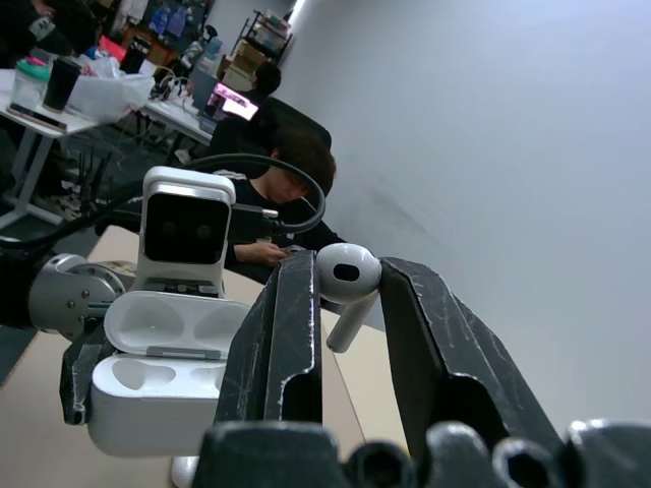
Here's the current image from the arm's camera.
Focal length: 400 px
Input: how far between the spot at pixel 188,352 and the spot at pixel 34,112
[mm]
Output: 1585 mm
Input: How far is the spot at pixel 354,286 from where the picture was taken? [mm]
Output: 97 mm
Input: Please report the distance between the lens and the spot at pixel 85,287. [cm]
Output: 26.9 cm
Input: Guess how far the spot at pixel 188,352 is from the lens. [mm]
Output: 136 mm
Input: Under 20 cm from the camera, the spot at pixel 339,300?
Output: yes
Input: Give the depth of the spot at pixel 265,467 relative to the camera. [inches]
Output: 1.7 in
